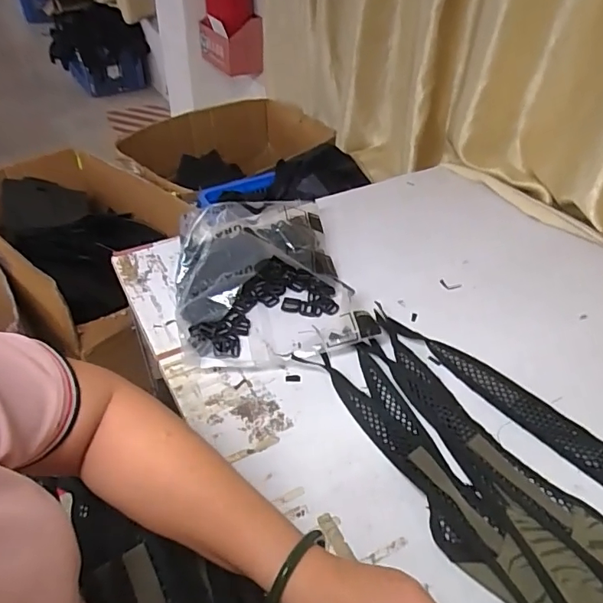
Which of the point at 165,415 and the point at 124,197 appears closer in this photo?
the point at 165,415

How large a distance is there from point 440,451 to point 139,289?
1.613ft

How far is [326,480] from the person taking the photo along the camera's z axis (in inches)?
21.02

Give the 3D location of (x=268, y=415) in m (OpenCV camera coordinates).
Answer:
(-0.040, 0.140, 0.594)

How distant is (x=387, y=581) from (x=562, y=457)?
1.131 feet

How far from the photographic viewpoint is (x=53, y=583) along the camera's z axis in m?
0.283

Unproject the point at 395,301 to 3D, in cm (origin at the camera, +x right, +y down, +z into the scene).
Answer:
(14.6, -0.1, 75.4)

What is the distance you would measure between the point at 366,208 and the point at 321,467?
562mm

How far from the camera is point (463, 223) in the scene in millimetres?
893

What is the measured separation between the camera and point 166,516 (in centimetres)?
34.9

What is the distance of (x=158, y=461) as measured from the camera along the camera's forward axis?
351 millimetres

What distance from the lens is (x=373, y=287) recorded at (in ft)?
2.554

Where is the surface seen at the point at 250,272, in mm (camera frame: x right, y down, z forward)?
(-70, -39, 661)

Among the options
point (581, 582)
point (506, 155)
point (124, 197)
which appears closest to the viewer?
point (581, 582)

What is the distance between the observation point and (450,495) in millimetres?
508

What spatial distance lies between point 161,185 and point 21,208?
39.8 cm

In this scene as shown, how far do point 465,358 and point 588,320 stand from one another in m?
0.234

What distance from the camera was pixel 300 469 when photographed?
541 mm

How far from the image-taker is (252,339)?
689 millimetres

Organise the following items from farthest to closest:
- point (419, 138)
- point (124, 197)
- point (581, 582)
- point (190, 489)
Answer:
point (124, 197), point (419, 138), point (581, 582), point (190, 489)

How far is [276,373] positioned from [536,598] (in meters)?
0.363

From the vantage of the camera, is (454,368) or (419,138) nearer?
(454,368)

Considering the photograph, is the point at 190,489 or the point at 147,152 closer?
the point at 190,489
